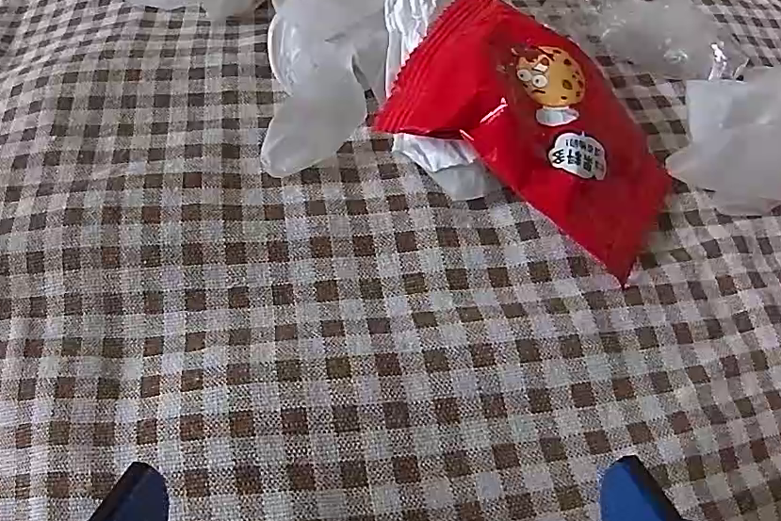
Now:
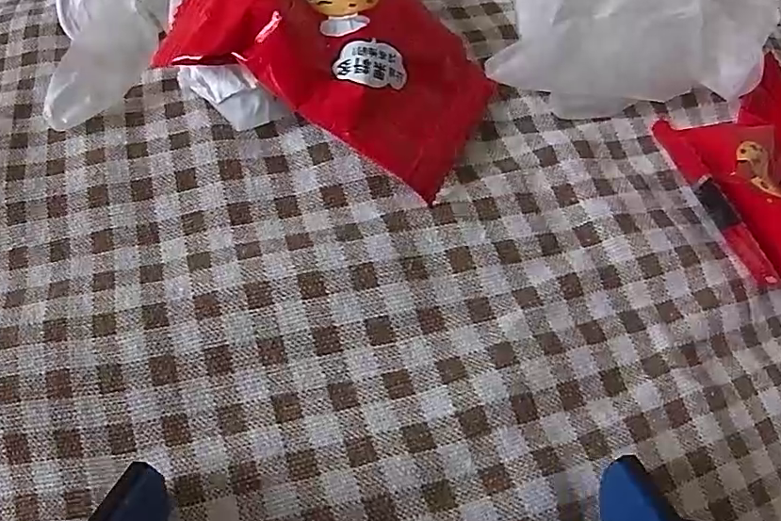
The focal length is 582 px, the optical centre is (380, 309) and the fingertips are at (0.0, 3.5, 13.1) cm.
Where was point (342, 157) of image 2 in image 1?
[547, 237]
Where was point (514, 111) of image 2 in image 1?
[685, 205]
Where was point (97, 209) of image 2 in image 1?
[320, 259]
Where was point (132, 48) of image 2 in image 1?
[343, 105]
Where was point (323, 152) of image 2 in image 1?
[530, 229]
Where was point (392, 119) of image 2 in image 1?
[595, 207]
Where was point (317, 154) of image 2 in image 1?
[524, 230]
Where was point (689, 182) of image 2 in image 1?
out of view
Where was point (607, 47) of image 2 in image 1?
[765, 154]
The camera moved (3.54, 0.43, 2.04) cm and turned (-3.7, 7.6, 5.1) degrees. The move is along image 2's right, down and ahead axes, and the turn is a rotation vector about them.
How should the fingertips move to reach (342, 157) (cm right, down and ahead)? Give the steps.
In image 1: (547, 237)
Lens distortion: small
With the camera's turn undone = (547, 237) rotated by (3.7, -7.6, -5.1) degrees = (459, 190)
Parallax in x = 459 - 342 = 117 px
Pixels from centre = 459 - 380 = 79 px
Depth = (focal length × move right - pixels from centre × move ahead) / parallax = (582 × 3.54 - 79 × 2.04) / 117 = (2060.28 - 161.16) / 117 = 1899.12 / 117 = 16.2 cm
Right of the camera = (x - centre x) × depth / focal length = (342 - 380) × 16.2 / 582 = -1.1 cm
Down from the camera = (y - centre y) × depth / focal length = (157 - 309) × 16.2 / 582 = -4.2 cm
Offset = (right, down, depth) - fingertips = (-1.1, -4.2, 16.2) - (0.0, 3.5, 13.1) = (-1.1, -7.7, 3.1) cm
Between the fingers? no
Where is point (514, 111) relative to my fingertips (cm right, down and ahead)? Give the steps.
In image 1: (685, 205)
Lens distortion: too large to triangulate
Estimated depth ≈ 16.6 cm
Right of the camera ≈ 4.1 cm
Down from the camera ≈ -6.0 cm
Offset = (right, down, depth) - fingertips = (4.1, -6.0, 16.6) - (0.0, 3.5, 13.1) = (4.1, -9.5, 3.5) cm
Between the fingers? no
